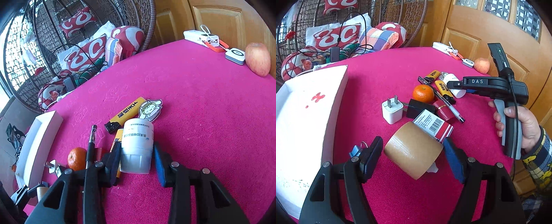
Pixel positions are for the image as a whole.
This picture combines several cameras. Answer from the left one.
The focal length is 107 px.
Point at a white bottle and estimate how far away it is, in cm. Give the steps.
Location: (138, 137)
Edges: (121, 145), (153, 147)
Apparent size = sqrt((153 - 121)**2 + (147 - 145)**2) = 32 px
Physical size ~ 3.3 cm
Distance from the camera = focal length * physical size / apparent size = 107 * 3.3 / 32 = 11.0 cm
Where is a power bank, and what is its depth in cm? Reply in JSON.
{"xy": [200, 38], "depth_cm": 23.8}
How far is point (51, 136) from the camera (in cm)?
21.9
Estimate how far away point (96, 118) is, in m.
0.206
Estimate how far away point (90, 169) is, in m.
0.068
